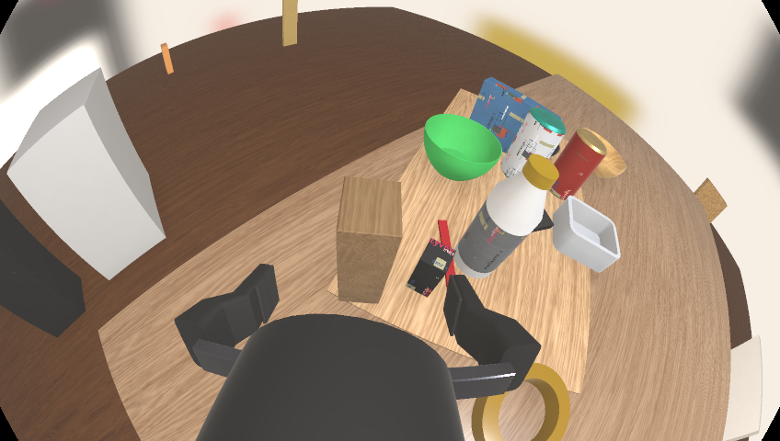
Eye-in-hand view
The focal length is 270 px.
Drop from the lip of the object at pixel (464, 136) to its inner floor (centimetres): 5.4
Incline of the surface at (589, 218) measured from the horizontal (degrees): 90
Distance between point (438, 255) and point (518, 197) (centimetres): 8.6
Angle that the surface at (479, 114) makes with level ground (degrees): 90
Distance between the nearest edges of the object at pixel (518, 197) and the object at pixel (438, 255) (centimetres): 3.2
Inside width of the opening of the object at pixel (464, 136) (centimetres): 11.6
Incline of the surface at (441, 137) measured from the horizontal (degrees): 60
